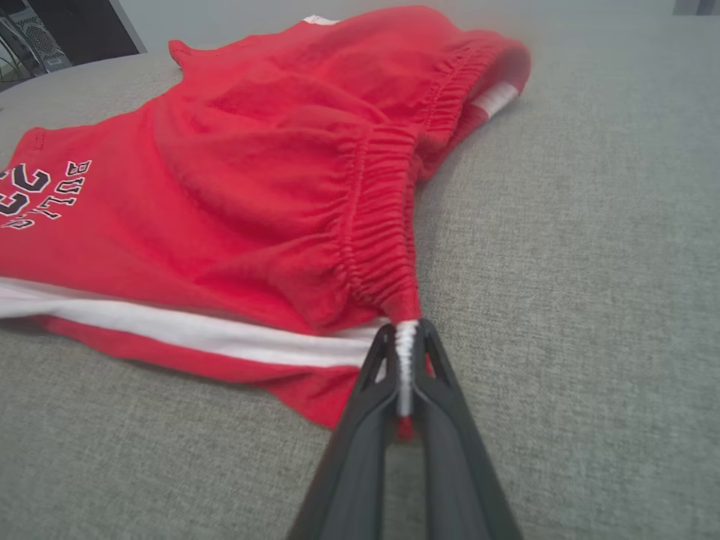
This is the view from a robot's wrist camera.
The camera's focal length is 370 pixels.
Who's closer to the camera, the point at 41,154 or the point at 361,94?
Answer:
the point at 361,94
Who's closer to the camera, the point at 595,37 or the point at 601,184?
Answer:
the point at 601,184
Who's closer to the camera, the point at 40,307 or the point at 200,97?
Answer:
the point at 40,307
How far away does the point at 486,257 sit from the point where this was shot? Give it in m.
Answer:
0.131 m
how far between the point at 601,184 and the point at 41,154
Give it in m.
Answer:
0.323 m
